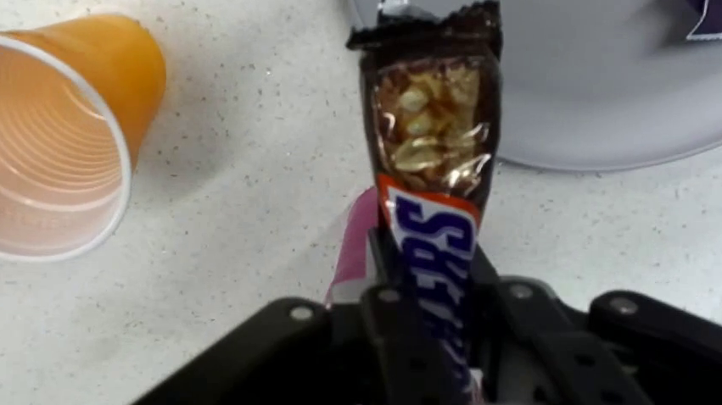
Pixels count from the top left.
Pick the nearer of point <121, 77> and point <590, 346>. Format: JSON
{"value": "point <590, 346>"}

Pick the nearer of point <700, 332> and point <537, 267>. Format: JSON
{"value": "point <700, 332>"}

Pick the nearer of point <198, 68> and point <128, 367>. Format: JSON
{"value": "point <198, 68>"}

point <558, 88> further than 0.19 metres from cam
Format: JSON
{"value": true}

